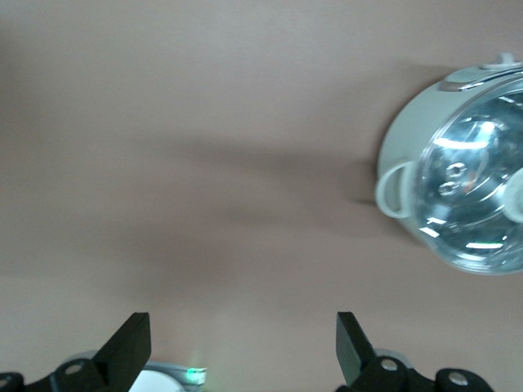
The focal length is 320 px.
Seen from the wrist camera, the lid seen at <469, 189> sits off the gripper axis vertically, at five centimetres up.
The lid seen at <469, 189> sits forty-two centimetres from the camera.
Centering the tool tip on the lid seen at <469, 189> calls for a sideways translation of twenty-nine centimetres to the right.
